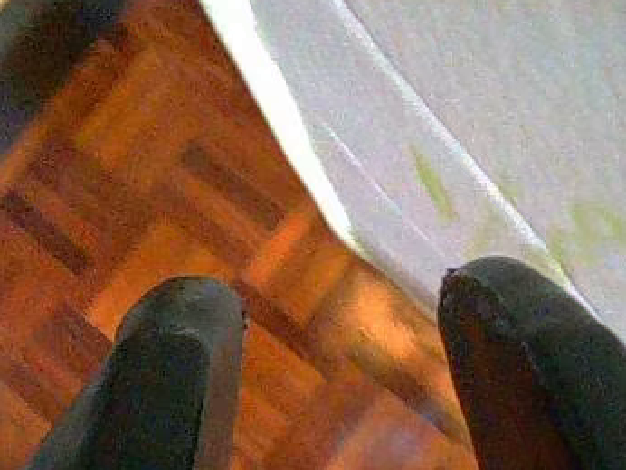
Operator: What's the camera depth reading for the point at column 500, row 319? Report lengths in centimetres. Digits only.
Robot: 8
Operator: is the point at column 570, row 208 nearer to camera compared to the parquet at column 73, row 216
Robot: Yes
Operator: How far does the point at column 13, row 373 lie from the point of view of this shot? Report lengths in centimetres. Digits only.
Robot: 79
